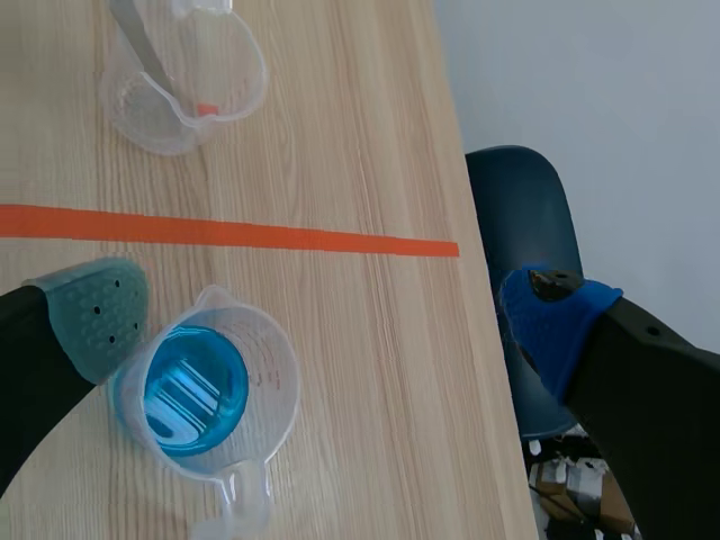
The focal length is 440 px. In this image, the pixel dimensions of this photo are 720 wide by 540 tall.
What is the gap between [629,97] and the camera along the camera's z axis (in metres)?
1.060

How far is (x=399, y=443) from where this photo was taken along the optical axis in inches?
17.24

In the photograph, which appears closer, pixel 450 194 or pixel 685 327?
pixel 450 194

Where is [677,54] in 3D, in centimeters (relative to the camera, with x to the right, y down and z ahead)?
(69.5, -47.7, 97.1)

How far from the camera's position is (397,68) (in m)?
0.575

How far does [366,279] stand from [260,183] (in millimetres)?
143

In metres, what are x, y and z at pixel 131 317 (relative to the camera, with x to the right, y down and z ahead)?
(-0.054, 0.011, 0.100)

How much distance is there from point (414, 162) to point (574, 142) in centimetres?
81.7

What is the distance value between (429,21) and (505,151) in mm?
229

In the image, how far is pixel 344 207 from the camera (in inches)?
17.87

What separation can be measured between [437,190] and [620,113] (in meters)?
0.799

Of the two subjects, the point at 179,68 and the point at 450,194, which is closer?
the point at 179,68

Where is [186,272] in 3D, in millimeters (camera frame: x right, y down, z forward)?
(-134, 4, 325)

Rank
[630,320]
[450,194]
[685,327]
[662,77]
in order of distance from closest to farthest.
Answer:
[630,320], [450,194], [662,77], [685,327]

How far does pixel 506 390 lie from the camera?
0.592 m

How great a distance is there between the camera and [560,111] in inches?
44.57

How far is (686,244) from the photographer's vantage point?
1.200 metres

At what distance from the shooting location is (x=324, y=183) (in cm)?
44.1

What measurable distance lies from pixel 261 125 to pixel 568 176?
1.074 metres

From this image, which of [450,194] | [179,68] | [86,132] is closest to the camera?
[86,132]

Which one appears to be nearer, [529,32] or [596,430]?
[596,430]

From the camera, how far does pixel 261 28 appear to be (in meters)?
0.425

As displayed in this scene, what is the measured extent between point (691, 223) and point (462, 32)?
2.588 feet
